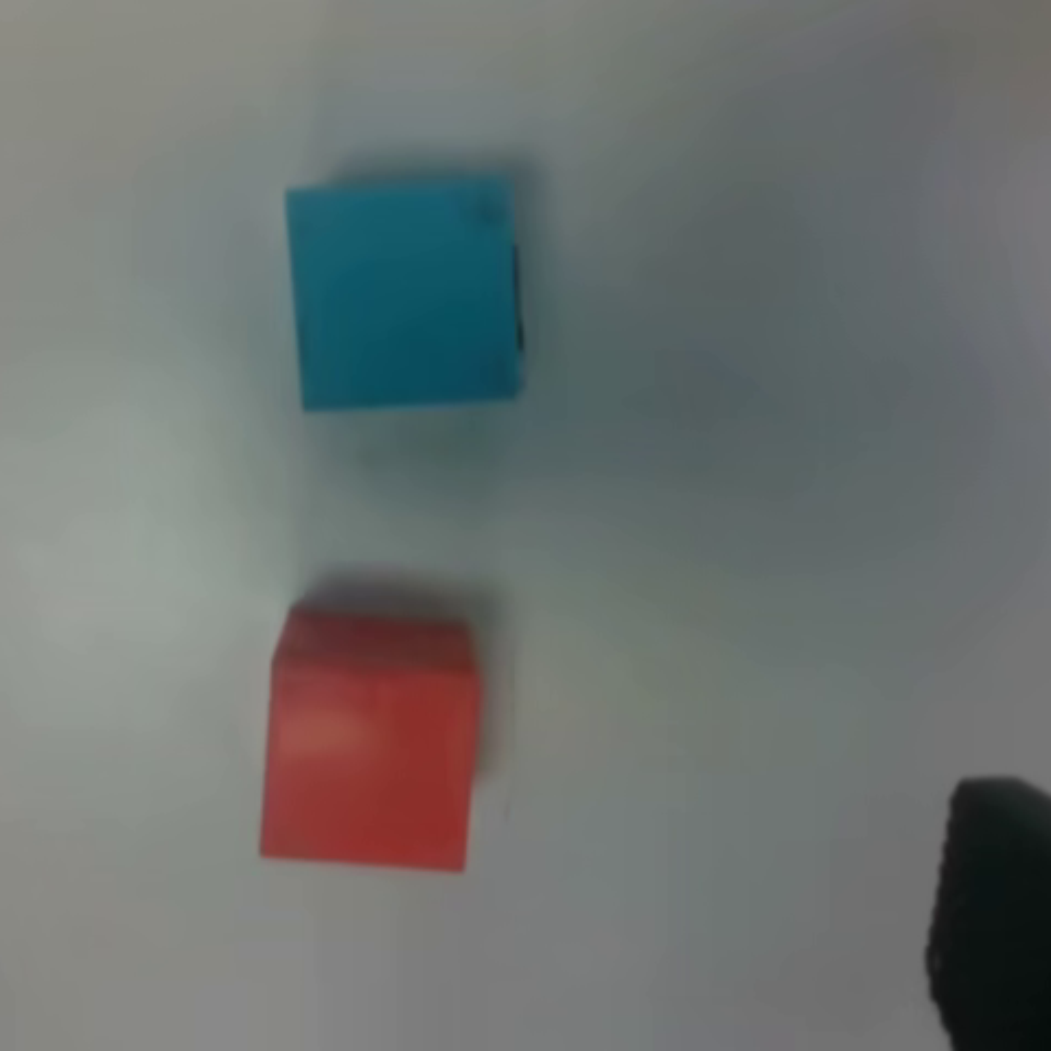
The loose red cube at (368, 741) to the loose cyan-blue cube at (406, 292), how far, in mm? 84 millimetres.
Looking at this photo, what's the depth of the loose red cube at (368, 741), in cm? 25.3 centimetres.
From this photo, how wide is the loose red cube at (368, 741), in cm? 4.0 centimetres.
